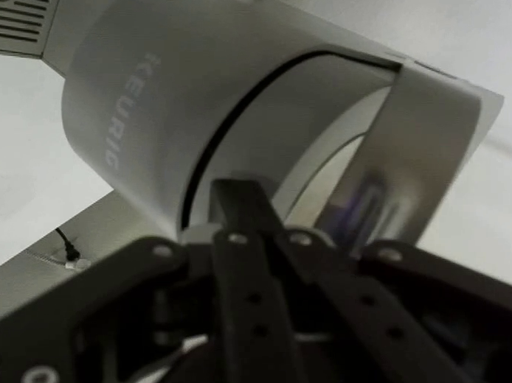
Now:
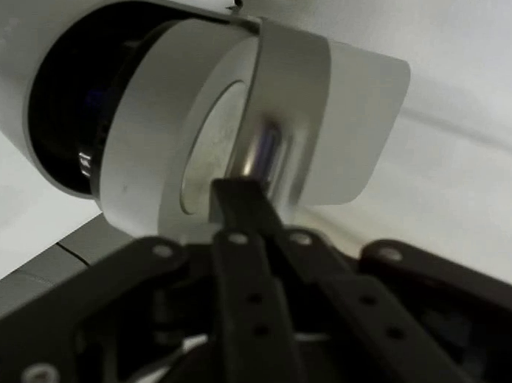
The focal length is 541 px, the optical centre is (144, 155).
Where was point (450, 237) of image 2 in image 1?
hidden
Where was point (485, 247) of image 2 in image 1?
[454, 231]
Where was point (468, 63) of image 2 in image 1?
[476, 61]
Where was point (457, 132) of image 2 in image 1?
hidden
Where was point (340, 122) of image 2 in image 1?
hidden
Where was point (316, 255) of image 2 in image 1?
on the gripper
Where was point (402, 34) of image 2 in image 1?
[412, 23]
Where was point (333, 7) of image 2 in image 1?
out of view
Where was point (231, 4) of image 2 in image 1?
out of view
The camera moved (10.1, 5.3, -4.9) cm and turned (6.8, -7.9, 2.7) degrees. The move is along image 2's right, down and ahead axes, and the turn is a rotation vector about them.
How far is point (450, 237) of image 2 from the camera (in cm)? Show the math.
Same point in image 1: hidden, so can't triangulate
Depth by eye ≈ 86.2 cm
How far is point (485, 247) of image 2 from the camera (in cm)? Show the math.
Same point in image 1: (454, 231)
Lens distortion: small
With the camera's turn undone = (454, 231) rotated by (-6.8, 7.9, -2.7) degrees = (577, 290)
Parallax in x = 577 - 485 = 92 px
Pixels from centre = 577 - 144 = 433 px
Depth = (focal length · move right - pixels from centre · move ahead) / parallax = (541 · 10.1 - 433 · (-4.9)) / 92 = (5464.1 - (-2121.7)) / 92 = 7585.8 / 92 = 82.5 cm
